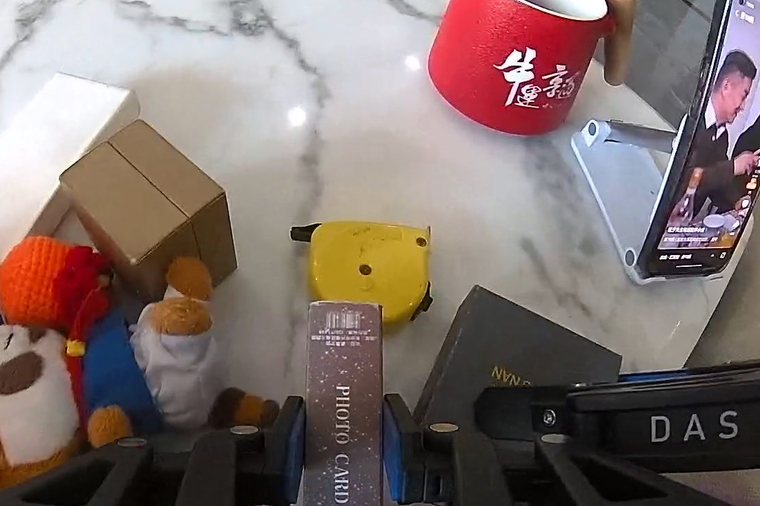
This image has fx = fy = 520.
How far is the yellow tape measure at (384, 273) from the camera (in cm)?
22.6
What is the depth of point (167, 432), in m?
0.174
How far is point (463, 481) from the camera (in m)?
0.080
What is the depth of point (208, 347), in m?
0.173
